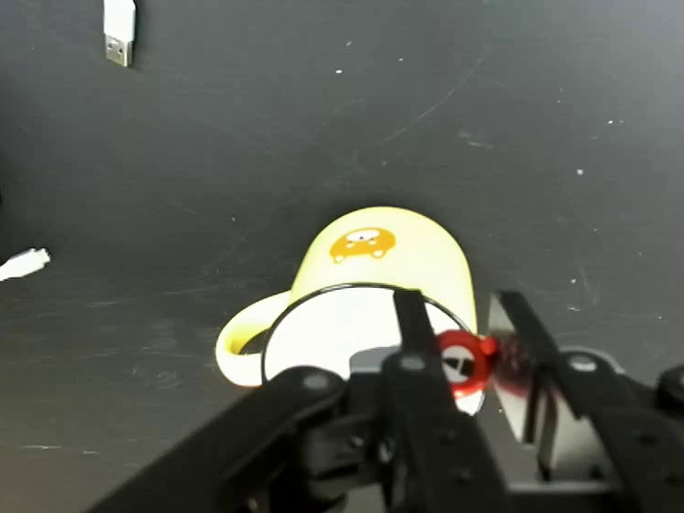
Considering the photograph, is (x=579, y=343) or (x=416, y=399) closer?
(x=416, y=399)

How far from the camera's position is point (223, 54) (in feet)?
1.020

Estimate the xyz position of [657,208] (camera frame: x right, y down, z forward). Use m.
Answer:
(0.150, -0.023, 0.322)

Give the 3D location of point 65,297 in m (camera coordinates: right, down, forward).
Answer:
(-0.161, 0.024, 0.393)

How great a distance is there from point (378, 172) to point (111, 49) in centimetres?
13.6

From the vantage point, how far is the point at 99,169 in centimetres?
34.9

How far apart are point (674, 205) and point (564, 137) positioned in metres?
0.064

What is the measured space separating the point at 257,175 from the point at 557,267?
0.521 ft

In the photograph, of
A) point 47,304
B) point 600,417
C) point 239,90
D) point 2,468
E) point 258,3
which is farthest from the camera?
point 2,468

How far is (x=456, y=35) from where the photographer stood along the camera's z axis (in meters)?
0.294

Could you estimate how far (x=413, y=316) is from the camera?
15.2 cm

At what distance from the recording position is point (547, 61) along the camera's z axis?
0.295 meters

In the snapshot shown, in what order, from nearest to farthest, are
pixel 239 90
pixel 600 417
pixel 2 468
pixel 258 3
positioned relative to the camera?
1. pixel 600 417
2. pixel 258 3
3. pixel 239 90
4. pixel 2 468

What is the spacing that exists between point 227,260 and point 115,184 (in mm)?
70

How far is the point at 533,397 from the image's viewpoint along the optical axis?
137mm

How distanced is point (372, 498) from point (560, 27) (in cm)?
31.1

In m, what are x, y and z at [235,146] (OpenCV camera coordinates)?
(-0.052, -0.054, 0.333)

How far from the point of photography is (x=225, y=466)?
0.097m

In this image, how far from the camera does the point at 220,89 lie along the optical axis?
319mm

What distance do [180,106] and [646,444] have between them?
0.278m

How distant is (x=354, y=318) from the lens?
266 mm

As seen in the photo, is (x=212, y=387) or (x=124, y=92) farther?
(x=212, y=387)
